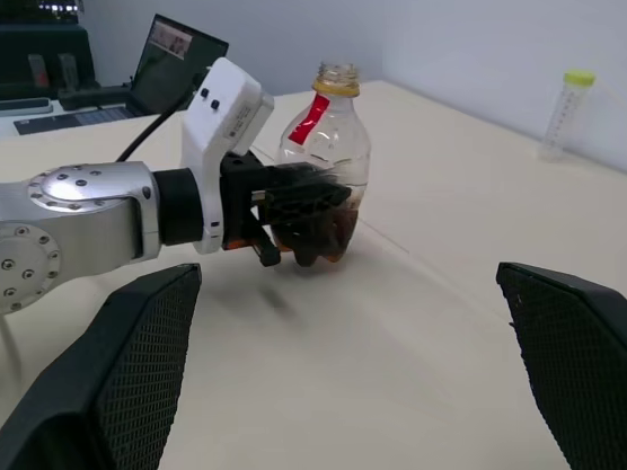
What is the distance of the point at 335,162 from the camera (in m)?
0.322

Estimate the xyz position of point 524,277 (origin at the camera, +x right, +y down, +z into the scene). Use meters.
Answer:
(0.044, 0.009, 0.092)

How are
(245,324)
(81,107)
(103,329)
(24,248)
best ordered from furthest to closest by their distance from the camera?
(81,107) > (245,324) > (24,248) > (103,329)

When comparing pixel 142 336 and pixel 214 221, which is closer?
pixel 142 336

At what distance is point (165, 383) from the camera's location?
0.255 feet

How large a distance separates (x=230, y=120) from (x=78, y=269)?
0.118 metres

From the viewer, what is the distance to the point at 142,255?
27.0cm

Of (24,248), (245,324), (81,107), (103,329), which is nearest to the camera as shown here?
(103,329)

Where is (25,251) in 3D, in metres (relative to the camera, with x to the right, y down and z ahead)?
(-0.141, 0.008, 0.212)

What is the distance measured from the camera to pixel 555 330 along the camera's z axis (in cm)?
8.1

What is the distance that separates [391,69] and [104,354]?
3.010 ft

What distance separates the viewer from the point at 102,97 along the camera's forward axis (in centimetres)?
99.6

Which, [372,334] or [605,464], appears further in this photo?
[372,334]

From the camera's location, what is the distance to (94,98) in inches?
38.83

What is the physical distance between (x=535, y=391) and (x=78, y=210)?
22.1cm

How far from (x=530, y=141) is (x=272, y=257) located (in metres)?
0.534

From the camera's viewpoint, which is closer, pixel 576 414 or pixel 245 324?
pixel 576 414

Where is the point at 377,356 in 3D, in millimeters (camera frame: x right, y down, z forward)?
(43, 83, 302)

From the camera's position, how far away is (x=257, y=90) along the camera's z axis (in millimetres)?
247

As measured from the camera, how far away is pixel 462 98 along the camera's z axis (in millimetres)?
796

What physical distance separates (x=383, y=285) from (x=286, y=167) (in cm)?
13.0

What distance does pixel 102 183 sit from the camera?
9.52 inches

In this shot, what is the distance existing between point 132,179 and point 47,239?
0.055 metres
